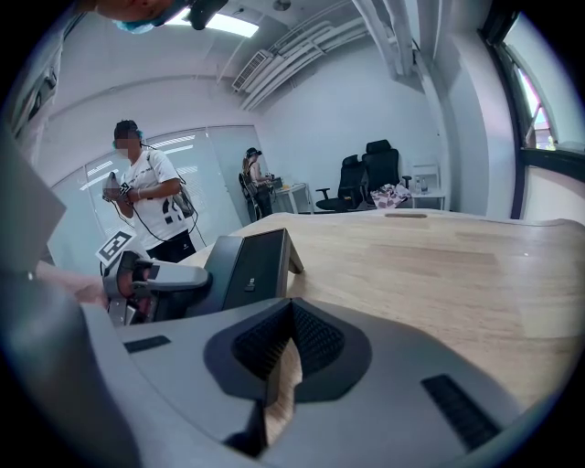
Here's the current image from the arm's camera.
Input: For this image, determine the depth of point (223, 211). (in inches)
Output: I'd say 94.0 in.
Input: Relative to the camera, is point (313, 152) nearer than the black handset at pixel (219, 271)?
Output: No
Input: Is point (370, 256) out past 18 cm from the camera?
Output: Yes
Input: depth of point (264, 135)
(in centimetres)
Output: Somewhere near 271.6 cm.
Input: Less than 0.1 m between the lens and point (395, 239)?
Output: No
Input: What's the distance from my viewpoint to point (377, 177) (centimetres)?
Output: It's 165.9 cm away.
